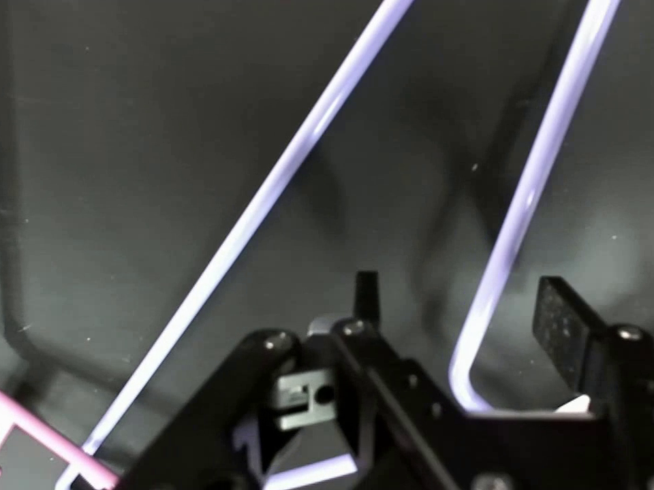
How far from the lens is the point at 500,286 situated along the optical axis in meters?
0.155

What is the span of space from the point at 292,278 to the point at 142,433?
12.5 centimetres

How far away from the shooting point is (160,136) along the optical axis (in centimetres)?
18.4

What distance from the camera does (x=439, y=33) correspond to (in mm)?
151

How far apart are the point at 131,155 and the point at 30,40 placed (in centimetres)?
4.7

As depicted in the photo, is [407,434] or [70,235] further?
[70,235]

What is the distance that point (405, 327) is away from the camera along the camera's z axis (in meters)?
0.199

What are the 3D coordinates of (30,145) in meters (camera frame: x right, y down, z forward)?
(-0.109, -0.037, 0.195)

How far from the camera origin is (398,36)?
0.154 metres

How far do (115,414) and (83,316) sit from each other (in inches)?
2.10

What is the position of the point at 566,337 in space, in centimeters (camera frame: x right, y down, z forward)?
(6.8, 2.6, 13.7)

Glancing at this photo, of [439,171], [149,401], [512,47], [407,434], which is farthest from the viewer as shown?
[149,401]

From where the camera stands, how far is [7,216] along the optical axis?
0.693ft

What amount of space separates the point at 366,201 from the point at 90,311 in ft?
0.434

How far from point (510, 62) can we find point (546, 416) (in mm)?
107

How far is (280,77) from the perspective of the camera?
0.167 metres

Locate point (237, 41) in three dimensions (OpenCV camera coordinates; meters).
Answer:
(-0.028, -0.066, 0.164)

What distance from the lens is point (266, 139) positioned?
176mm

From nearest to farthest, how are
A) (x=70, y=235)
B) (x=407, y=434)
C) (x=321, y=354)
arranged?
(x=407, y=434)
(x=321, y=354)
(x=70, y=235)

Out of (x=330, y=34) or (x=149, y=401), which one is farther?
(x=149, y=401)

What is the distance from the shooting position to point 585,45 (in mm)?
131

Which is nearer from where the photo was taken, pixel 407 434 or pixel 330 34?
pixel 407 434

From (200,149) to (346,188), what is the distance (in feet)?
0.176
